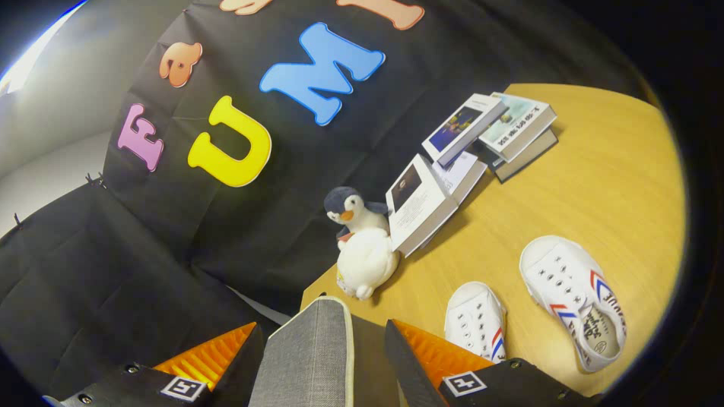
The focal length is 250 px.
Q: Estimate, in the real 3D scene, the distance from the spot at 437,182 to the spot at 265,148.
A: 59 centimetres
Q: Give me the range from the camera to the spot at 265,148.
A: 80 centimetres
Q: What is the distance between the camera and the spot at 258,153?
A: 81 centimetres
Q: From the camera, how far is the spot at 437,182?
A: 51 centimetres
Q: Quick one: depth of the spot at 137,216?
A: 86 centimetres
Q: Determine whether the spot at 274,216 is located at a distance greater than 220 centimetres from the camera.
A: no
